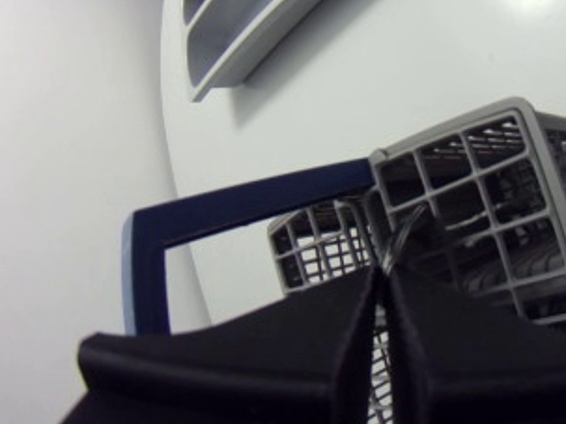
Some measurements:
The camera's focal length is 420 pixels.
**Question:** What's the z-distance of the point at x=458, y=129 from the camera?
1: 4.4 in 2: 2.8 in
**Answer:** 1

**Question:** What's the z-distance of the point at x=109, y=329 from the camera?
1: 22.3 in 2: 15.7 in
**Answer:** 1

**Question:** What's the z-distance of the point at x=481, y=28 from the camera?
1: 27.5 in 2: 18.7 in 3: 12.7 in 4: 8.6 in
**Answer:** 4

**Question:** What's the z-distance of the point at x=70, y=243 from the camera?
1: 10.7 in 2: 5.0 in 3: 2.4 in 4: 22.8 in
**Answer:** 4

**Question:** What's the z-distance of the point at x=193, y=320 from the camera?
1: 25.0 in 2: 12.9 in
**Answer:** 1

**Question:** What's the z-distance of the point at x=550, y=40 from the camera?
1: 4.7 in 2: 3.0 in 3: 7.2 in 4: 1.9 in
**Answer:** 3

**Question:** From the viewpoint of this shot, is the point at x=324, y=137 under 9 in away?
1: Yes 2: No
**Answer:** 2

